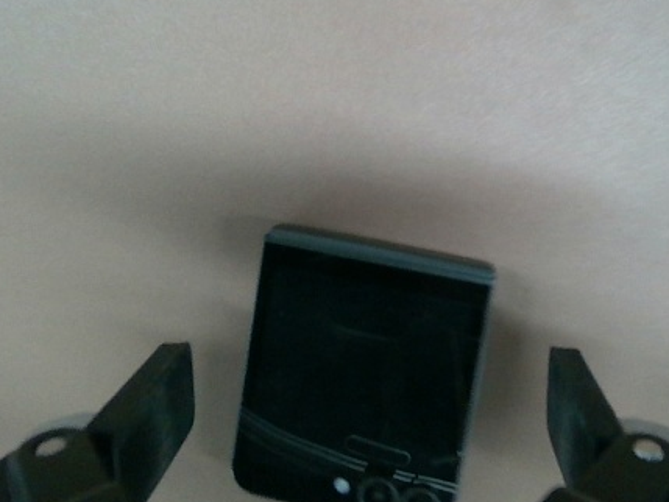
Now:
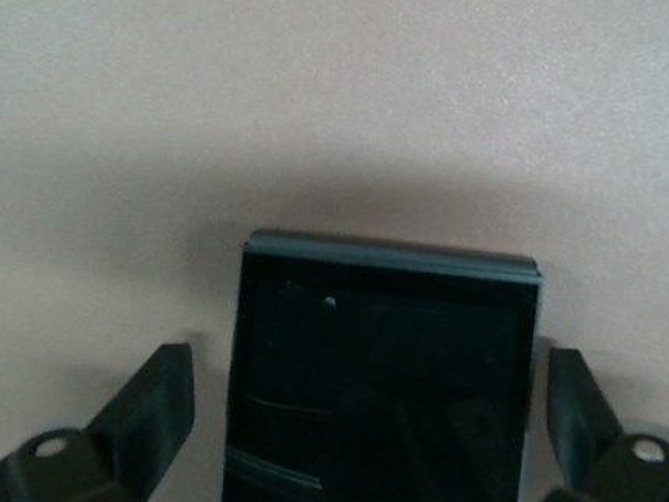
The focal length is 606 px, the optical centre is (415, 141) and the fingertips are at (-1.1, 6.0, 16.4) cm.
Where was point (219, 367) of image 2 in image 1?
[241, 336]
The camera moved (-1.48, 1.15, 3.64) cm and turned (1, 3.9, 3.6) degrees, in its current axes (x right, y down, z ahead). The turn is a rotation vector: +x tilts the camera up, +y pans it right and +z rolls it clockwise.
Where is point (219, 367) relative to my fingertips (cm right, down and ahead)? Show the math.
In image 1: (241, 336)
Lens distortion: small, but there's too little parallax to triangulate reliably
Depth by eye ≈ 16.1 cm
Right of the camera = (x − centre x) × depth ÷ focal length = (219 − 415) × 16.1 ÷ 606 = -5.2 cm
Down from the camera = (y − centre y) × depth ÷ focal length = (367 − 141) × 16.1 ÷ 606 = 6.0 cm
From the fingertips = (right, down, depth) − fingertips = (-5.2, 6.0, 16.1) − (-1.1, 6.0, 16.4) = (-4.1, 0.0, -0.3) cm
Between the fingers? maybe
